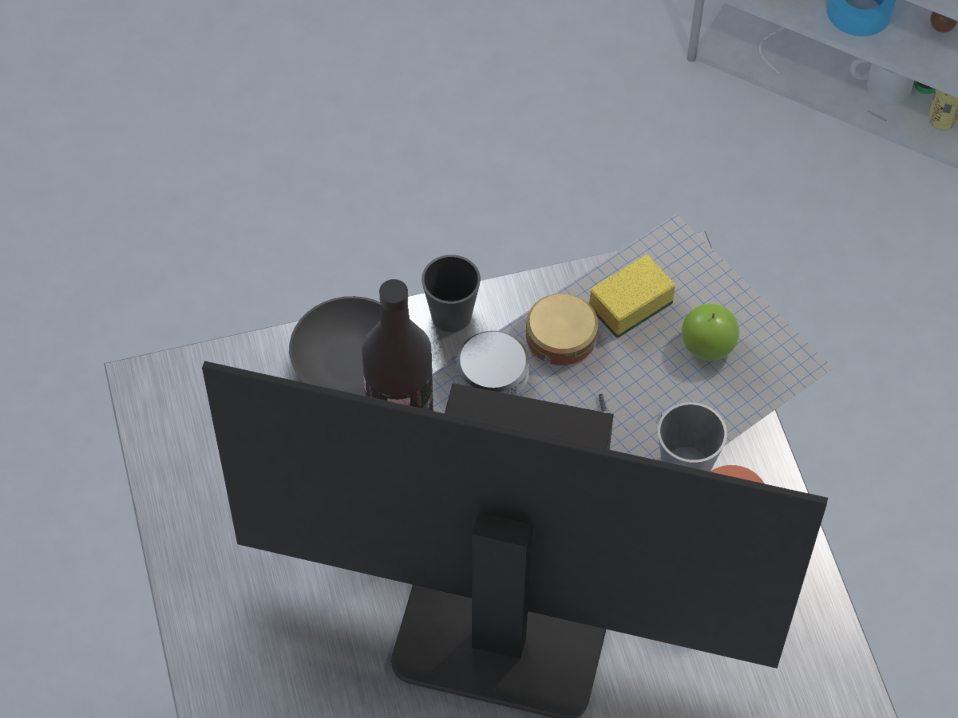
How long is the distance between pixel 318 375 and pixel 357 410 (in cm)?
51.9

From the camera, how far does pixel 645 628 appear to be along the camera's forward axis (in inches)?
88.82

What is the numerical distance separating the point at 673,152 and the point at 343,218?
23.75 inches

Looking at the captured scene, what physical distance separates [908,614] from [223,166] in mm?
1428

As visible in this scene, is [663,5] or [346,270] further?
[663,5]

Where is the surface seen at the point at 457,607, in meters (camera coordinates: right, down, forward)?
(-0.023, 0.274, 2.368)

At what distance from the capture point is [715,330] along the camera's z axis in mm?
2501

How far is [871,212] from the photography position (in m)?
3.776

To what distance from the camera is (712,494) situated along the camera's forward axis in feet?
6.504

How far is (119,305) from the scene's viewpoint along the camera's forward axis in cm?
366.5

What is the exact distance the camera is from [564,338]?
8.279 ft

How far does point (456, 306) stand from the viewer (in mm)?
2507

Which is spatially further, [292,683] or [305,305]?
[305,305]

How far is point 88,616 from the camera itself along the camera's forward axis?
11.021 ft

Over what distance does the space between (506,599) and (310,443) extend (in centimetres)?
28.2

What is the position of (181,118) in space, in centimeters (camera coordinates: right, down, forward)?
(-53.7, -43.5, 388.0)

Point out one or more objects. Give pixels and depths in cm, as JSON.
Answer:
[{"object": "cup", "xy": [451, 291], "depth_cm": 258.0}, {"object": "sponge", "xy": [631, 296], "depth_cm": 254.9}]

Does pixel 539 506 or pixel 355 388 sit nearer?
pixel 539 506
